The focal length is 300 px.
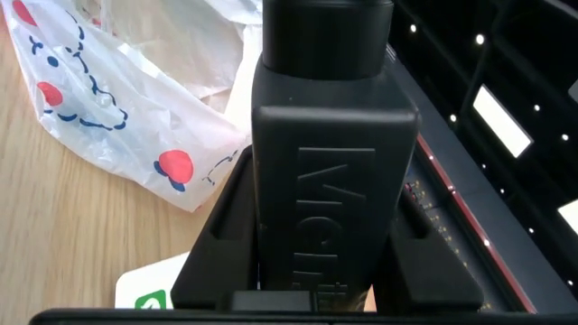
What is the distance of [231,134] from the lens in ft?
0.794

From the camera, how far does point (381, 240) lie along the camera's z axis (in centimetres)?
7.3

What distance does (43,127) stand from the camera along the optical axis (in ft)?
0.525

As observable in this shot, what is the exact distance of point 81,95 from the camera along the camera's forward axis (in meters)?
0.168

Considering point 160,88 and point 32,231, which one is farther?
point 160,88

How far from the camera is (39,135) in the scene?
0.156 metres

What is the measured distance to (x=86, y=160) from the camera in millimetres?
174

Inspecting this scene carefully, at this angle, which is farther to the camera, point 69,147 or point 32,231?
point 69,147

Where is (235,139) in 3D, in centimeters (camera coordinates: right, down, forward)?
(-4.4, -2.0, 24.3)

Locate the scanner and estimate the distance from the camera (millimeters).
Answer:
(326, 199), 65 millimeters

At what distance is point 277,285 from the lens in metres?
0.084

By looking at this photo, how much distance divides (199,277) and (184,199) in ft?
0.539

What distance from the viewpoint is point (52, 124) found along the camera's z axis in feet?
0.525

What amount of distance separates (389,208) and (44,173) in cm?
16.9

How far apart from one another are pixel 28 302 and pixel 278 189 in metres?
0.129

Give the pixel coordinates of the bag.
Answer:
(107, 81)

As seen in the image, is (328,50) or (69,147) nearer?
(328,50)

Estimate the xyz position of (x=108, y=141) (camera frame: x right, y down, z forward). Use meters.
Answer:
(-0.108, -0.013, 0.177)

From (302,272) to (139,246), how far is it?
150mm
